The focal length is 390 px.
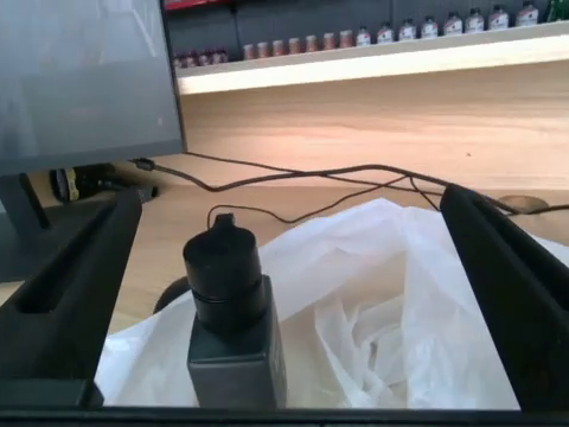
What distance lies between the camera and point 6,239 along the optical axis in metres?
0.475

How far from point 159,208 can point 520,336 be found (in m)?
0.508

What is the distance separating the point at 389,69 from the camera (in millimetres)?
364

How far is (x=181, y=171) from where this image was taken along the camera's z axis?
0.591 metres

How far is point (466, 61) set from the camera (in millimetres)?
340

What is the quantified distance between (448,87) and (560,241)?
8.01 inches

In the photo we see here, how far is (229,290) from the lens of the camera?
0.505ft

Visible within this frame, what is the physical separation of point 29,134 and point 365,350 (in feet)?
1.358

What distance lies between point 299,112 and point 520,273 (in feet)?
1.465

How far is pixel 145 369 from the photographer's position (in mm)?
193

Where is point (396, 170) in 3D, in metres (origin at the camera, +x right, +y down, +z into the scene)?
(0.142, -0.055, 0.497)

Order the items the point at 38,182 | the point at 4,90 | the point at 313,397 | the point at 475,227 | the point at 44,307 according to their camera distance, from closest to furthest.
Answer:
1. the point at 44,307
2. the point at 475,227
3. the point at 313,397
4. the point at 4,90
5. the point at 38,182

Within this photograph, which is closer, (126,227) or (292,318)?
(126,227)

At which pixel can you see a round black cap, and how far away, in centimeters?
(225, 267), 15.1 centimeters

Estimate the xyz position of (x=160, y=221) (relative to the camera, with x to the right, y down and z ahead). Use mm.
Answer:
(-164, 10, 501)

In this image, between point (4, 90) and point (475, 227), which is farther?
point (4, 90)

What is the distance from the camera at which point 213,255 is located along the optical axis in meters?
0.154

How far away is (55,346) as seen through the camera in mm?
69
